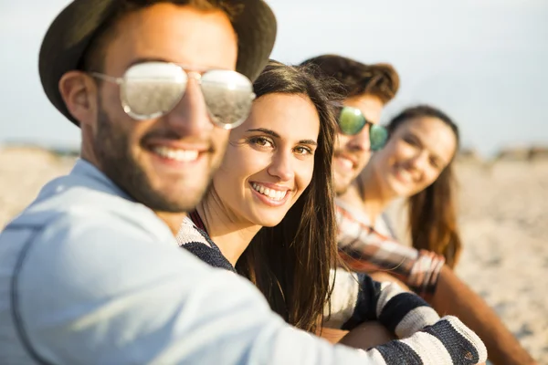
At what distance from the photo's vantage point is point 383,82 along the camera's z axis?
4707 mm

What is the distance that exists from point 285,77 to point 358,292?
3.50 feet

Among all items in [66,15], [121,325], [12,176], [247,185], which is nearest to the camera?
[121,325]

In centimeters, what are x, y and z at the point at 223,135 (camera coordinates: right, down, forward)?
(-12, -11, 167)

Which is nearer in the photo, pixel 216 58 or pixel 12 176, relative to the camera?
pixel 216 58

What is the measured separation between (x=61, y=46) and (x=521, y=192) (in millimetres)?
18641

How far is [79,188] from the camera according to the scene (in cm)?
144

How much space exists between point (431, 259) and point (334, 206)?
3.93ft

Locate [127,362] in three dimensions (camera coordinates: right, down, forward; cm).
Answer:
(-26, 32, 121)

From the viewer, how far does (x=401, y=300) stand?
3.06 m

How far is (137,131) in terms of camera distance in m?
1.55

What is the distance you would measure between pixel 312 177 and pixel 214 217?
0.51 m

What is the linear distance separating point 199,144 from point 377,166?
12.5ft

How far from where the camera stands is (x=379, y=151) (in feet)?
17.1

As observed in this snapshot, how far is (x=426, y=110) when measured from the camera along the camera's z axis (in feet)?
17.5

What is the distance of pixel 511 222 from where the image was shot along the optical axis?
13.1 meters

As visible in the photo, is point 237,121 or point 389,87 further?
point 389,87

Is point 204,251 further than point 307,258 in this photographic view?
No

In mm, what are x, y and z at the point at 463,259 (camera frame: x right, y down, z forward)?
(2595, 1057, 9461)

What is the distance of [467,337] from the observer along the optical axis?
249 centimetres

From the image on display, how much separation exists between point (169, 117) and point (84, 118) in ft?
0.86

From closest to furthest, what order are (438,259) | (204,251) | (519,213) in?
(204,251), (438,259), (519,213)

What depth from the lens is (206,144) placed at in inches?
63.0
